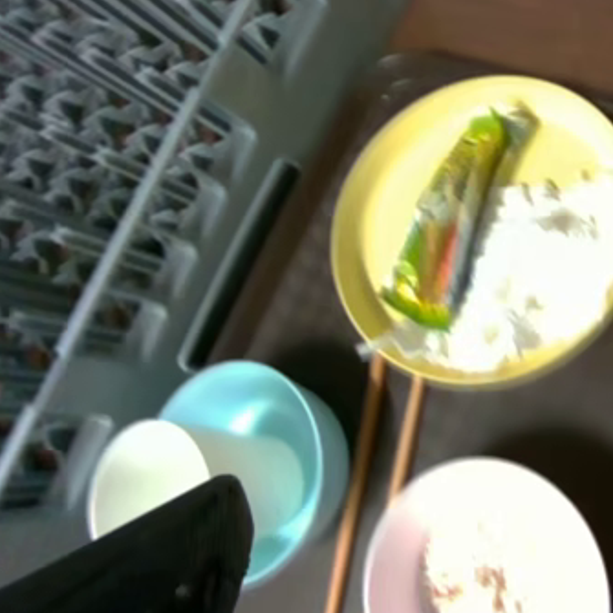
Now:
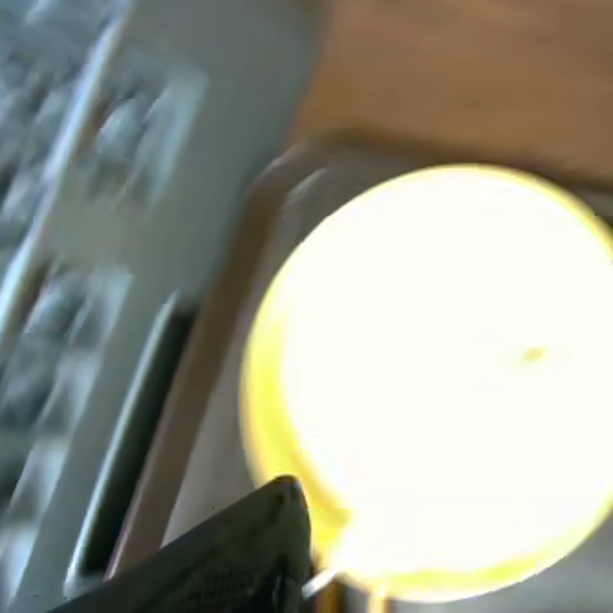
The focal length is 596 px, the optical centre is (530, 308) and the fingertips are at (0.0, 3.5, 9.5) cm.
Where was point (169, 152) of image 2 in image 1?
[300, 43]
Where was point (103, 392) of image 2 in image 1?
[227, 216]
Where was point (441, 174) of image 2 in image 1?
[501, 78]
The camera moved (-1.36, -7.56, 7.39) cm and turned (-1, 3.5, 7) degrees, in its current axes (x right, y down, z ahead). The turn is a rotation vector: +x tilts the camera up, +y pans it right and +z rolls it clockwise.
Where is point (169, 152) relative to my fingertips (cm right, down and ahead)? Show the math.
Match in image 1: (300, 43)
Lens distortion: small
Without the rotation = (300, 43) rotated by (1, -3.5, -7) degrees = (222, 56)
Disparity in y = 56 − 152 = -96 px
Pixels from centre = 56 − 308 = -252 px
Depth = (focal length × move down − pixels from centre × move ahead) / disparity = (596 × (-7.56) − (-252) × 7.39) / (-96) = (-4505.76 − (-1862.28)) / (-96) = -2643.48 / (-96) = 27.5 cm
Right of the camera ≈ -16.8 cm
Down from the camera ≈ -7.3 cm
From the fingertips = (right, down, depth) − fingertips = (-16.8, -7.3, 27.5) − (0.0, 3.5, 9.5) = (-16.8, -10.8, 18.0) cm
If I closed now, would that point be between the fingertips? no
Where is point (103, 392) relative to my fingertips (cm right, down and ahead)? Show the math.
Match in image 1: (227, 216)
Lens distortion: small
Without the rotation = (227, 216) rotated by (1, -3.5, -7) degrees = (169, 243)
Disparity in y = 243 − 392 = -149 px
Pixels from centre = 243 − 308 = -65 px
Depth = (focal length × move down − pixels from centre × move ahead) / disparity = (596 × (-7.56) − (-65) × 7.39) / (-149) = (-4505.76 − (-480.35)) / (-149) = -4025.41 / (-149) = 27.0 cm
Right of the camera ≈ -19.6 cm
Down from the camera ≈ 3.9 cm
From the fingertips = (right, down, depth) − fingertips = (-19.6, 3.9, 27.0) − (0.0, 3.5, 9.5) = (-19.6, 0.4, 17.5) cm
If I closed now, would that point be between the fingertips? no
